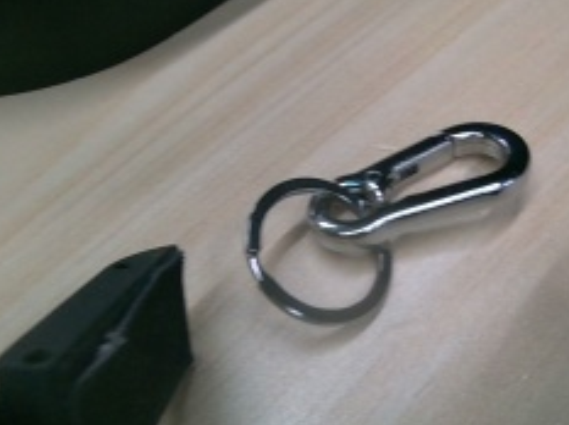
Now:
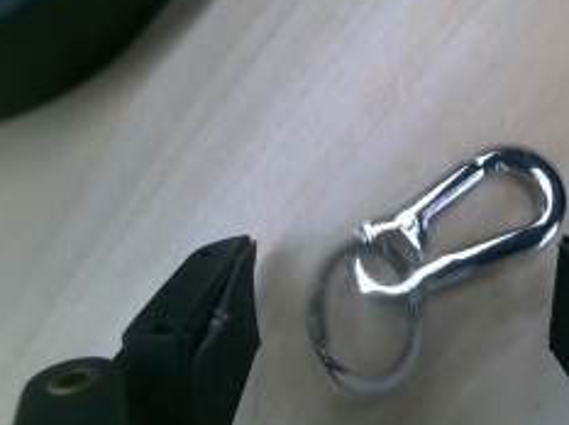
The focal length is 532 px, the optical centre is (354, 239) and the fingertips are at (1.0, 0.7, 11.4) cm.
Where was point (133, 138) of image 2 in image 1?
[132, 110]
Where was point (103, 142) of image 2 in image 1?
[105, 112]
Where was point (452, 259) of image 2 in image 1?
[413, 207]
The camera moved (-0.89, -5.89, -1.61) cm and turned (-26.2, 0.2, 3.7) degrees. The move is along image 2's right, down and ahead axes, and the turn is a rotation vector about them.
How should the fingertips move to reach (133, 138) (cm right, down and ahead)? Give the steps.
In image 1: (132, 110)
Lens distortion: small
Without the rotation = (132, 110) rotated by (26.2, -0.2, -3.7) degrees = (53, -184)
Shift in y = -184 − 138 = -322 px
Pixels from centre = -184 − 239 = -423 px
Depth = (focal length × move down − pixels from centre × move ahead) ÷ shift = (532 × (-5.89) − (-423) × (-1.61)) ÷ (-322) = (-3133.48 − 681.03) ÷ (-322) = -3814.51 ÷ (-322) = 11.8 cm
Right of the camera = (x − centre x) × depth ÷ focal length = (133 − 354) × 11.8 ÷ 532 = -4.9 cm
Down from the camera = (y − centre y) × depth ÷ focal length = (138 − 239) × 11.8 ÷ 532 = -2.2 cm
From the fingertips = (right, down, depth) − fingertips = (-4.9, -2.2, 11.8) − (1.0, 0.7, 11.4) = (-5.9, -2.9, 0.4) cm
Between the fingers? no
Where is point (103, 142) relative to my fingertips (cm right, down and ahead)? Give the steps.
In image 1: (105, 112)
Lens distortion: small
Without the rotation = (105, 112) rotated by (26.2, -0.2, -3.7) degrees = (21, -178)
Shift in y = -178 − 142 = -320 px
Pixels from centre = -178 − 239 = -417 px
Depth = (focal length × move down − pixels from centre × move ahead) ÷ shift = (532 × (-5.89) − (-417) × (-1.61)) ÷ (-320) = (-3133.48 − 671.37) ÷ (-320) = -3804.85 ÷ (-320) = 11.9 cm
Right of the camera = (x − centre x) × depth ÷ focal length = (103 − 354) × 11.9 ÷ 532 = -5.6 cm
Down from the camera = (y − centre y) × depth ÷ focal length = (142 − 239) × 11.9 ÷ 532 = -2.2 cm
From the fingertips = (right, down, depth) − fingertips = (-5.6, -2.2, 11.9) − (1.0, 0.7, 11.4) = (-6.6, -2.9, 0.5) cm
Between the fingers? no
